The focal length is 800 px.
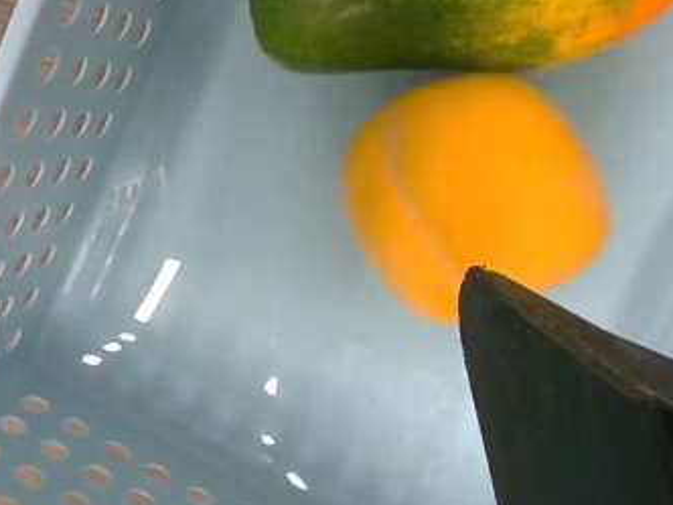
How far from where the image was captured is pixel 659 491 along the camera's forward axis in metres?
0.09

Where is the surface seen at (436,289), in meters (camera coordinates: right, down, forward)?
(0.023, 0.008, 0.193)

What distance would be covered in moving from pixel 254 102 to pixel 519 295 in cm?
13.5

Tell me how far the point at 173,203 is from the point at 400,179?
0.293 ft

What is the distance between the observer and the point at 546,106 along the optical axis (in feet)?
0.65

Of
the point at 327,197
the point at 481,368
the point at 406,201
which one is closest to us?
the point at 481,368

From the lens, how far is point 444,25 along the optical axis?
7.35 inches

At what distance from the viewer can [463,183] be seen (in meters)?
0.19

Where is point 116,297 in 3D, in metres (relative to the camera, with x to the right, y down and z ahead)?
(-0.072, 0.015, 0.257)

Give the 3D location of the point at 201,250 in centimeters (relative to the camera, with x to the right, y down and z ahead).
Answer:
(-4.3, -0.1, 25.2)

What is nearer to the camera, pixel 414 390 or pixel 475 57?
pixel 475 57

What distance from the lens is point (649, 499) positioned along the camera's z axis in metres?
0.09

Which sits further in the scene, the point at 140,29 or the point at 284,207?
the point at 284,207

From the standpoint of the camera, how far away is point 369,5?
0.19 metres

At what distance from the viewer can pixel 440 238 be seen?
18.9 cm

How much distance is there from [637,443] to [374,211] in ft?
0.37

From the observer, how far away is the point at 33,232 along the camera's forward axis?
8.61 inches

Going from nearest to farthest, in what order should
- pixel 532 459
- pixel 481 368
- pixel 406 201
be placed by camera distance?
pixel 532 459, pixel 481 368, pixel 406 201

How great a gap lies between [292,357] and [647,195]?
115 millimetres

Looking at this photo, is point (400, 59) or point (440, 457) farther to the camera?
point (440, 457)

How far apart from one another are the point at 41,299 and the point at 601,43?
178mm

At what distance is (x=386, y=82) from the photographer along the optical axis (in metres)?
0.24

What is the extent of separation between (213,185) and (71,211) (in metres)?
0.04
